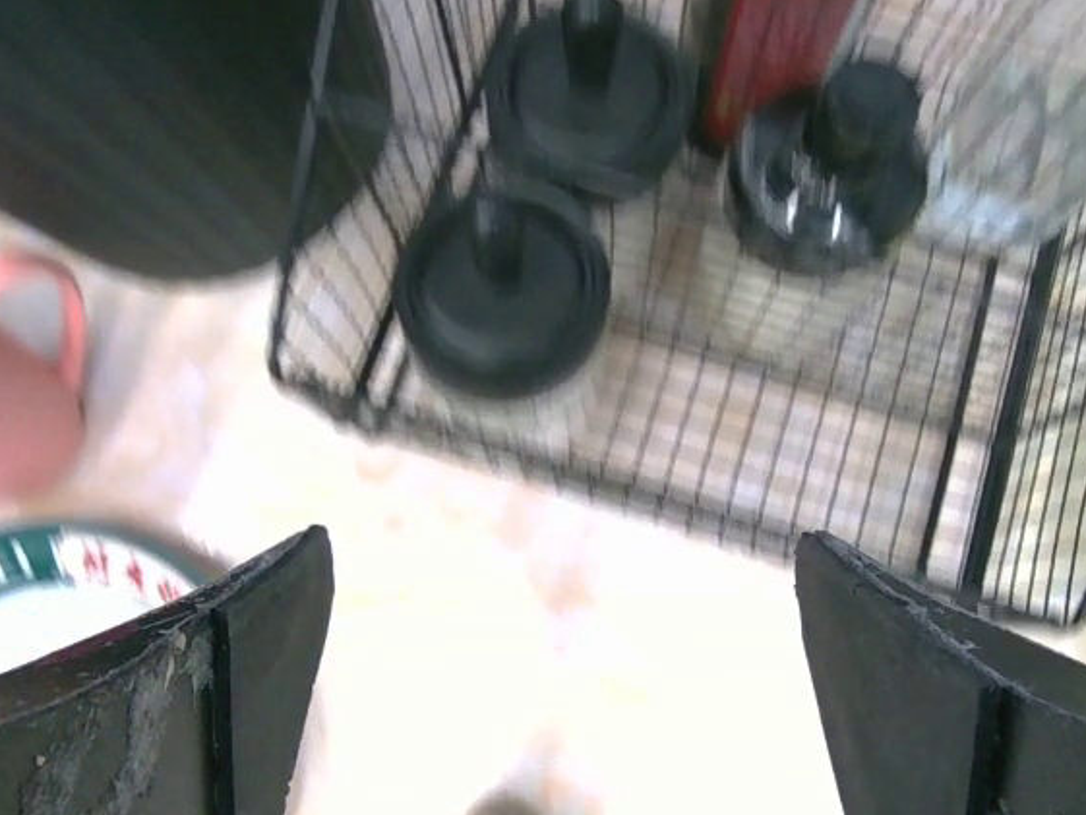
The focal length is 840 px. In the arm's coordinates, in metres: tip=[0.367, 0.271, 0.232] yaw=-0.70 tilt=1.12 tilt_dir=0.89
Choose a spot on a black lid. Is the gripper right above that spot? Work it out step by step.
Black lid: pixel (502, 266)
Spot straight below the gripper: (584, 611)
Offset right in the image ≈ -0.020 m
Offset up in the image ≈ 0.085 m
Image right, in the arm's axes = (cos(yaw), sin(yaw)) = (cos(-0.70), sin(-0.70)) = (0.765, -0.644)
Image up, in the arm's axes = (-sin(yaw), cos(yaw)) = (0.644, 0.765)
Move = offset right * image right + offset up * image up = -0.020 * (0.765, -0.644) + 0.085 * (0.644, 0.765) = (0.039, 0.078) m
Goal = tip + move = (0.367, 0.271) + (0.039, 0.078) = (0.406, 0.349) m
Distance to move = sqrt(0.039^2 + 0.078^2) = 0.087 m
Lined up (within 0.02 m)? 0.087 >= 0.02, so no
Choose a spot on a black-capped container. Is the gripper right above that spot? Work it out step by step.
Black-capped container: pixel (827, 157)
Spot straight below the gripper: (584, 611)
Offset right in the image ≈ 0.067 m
Offset up in the image ≈ 0.111 m
Image right, in the arm's axes = (cos(yaw), sin(yaw)) = (cos(-0.70), sin(-0.70)) = (0.765, -0.644)
Image up, in the arm's axes = (-sin(yaw), cos(yaw)) = (0.644, 0.765)
Move = offset right * image right + offset up * image up = 0.067 * (0.765, -0.644) + 0.111 * (0.644, 0.765) = (0.123, 0.042) m
Goal = tip + move = (0.367, 0.271) + (0.123, 0.042) = (0.490, 0.313) m
Distance to move = sqrt(0.123^2 + 0.042^2) = 0.130 m
Lined up (within 0.02 m)? 0.130 >= 0.02, so no
